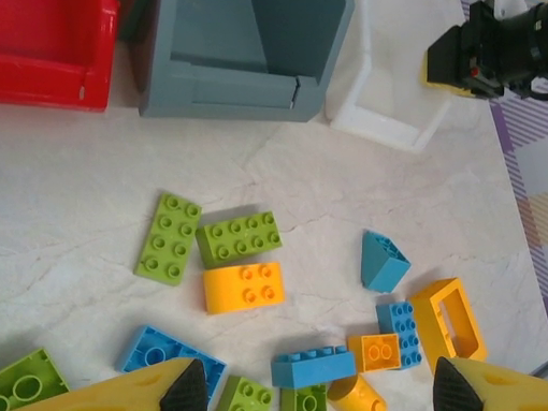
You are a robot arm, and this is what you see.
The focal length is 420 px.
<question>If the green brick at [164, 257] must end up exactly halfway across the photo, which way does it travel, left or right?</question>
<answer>right</answer>
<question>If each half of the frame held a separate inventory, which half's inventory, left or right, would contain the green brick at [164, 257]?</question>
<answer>left</answer>
